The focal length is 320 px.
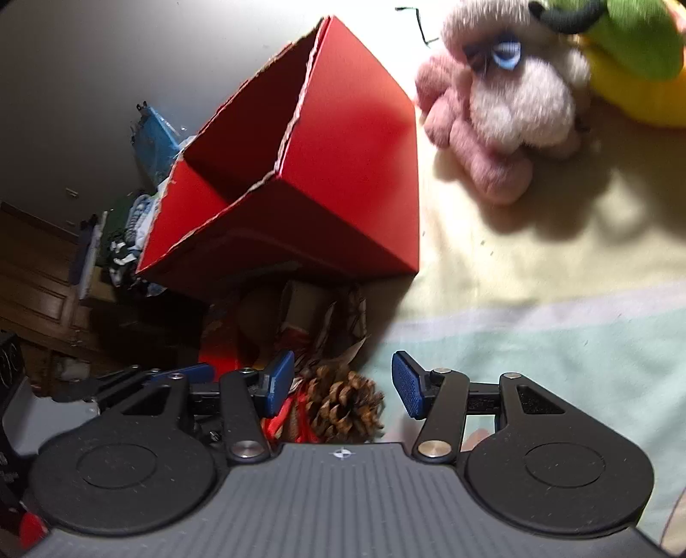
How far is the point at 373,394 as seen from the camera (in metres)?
0.216

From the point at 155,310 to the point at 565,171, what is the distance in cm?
141.6

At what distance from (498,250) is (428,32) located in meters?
0.352

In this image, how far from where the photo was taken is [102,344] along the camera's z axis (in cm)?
197.8

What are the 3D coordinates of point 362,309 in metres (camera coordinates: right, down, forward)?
(0.014, 0.025, 0.256)

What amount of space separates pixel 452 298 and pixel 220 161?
366 mm

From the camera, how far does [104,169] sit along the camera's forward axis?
1046 millimetres

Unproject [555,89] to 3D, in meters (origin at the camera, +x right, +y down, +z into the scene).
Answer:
(0.121, -0.108, 0.130)

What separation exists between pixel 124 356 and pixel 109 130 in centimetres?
193.7

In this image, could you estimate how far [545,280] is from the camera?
17.3cm

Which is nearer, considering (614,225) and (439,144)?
(614,225)

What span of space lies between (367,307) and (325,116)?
15.3cm

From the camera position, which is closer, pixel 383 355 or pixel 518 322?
pixel 518 322

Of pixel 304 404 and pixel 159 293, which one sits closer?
pixel 304 404

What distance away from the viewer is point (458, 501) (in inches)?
1.57

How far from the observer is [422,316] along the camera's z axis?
226 mm

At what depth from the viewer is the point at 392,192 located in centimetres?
22.6

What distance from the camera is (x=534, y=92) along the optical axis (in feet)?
0.454

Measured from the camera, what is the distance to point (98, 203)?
1.299 meters

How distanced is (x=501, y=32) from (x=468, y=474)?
0.219 metres

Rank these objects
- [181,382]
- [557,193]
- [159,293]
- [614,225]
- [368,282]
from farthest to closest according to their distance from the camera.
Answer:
[159,293] → [368,282] → [557,193] → [614,225] → [181,382]

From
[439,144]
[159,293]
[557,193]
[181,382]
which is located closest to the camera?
[181,382]

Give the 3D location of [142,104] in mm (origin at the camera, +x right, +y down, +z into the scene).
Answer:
(-638, -546, 751)
